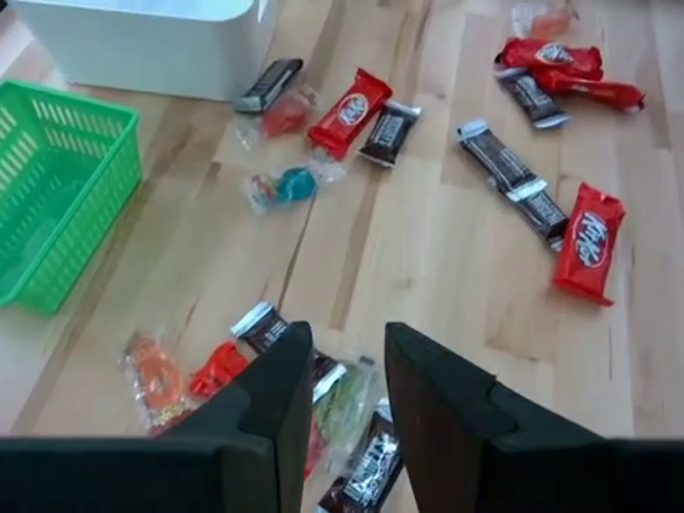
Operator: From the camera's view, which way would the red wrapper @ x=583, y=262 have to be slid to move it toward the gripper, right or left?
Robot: Left
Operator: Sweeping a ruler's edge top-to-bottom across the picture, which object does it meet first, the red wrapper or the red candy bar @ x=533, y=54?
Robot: The red candy bar
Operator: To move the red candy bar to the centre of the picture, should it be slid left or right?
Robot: Left
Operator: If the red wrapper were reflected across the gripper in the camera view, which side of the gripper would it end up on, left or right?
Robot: Left
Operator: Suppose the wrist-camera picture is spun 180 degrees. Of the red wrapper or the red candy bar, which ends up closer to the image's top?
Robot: The red wrapper
